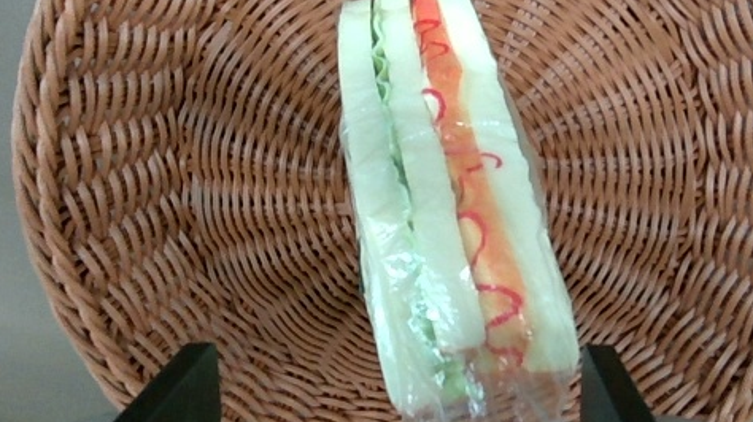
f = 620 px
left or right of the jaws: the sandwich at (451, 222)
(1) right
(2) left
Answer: (1) right
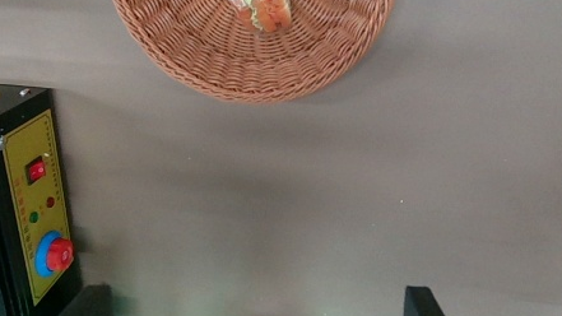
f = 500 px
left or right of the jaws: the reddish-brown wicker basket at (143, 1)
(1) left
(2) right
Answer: (1) left
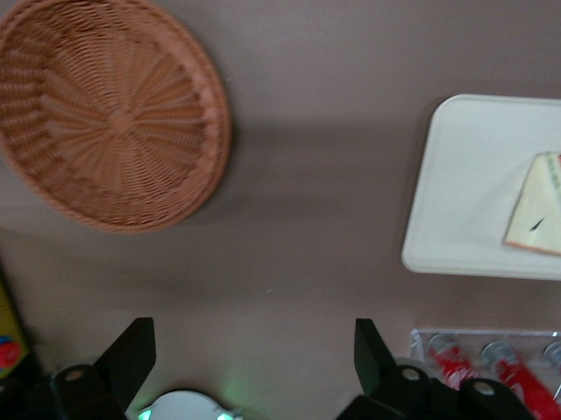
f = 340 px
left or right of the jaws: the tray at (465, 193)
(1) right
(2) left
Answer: (1) right
